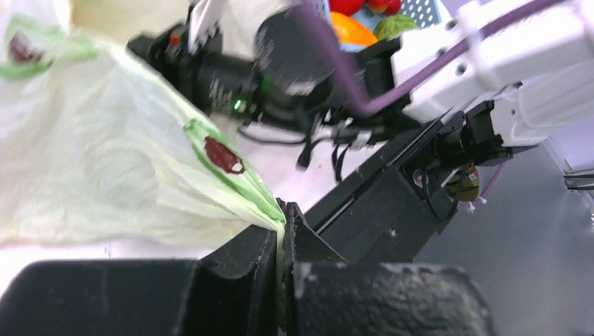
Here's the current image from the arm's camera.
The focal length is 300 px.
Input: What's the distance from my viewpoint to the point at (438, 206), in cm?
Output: 50.9 cm
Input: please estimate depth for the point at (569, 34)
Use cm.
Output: 17.8 cm
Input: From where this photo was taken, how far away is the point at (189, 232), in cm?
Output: 32.1 cm
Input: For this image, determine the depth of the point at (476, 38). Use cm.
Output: 20.7 cm
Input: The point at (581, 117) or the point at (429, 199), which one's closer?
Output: The point at (581, 117)
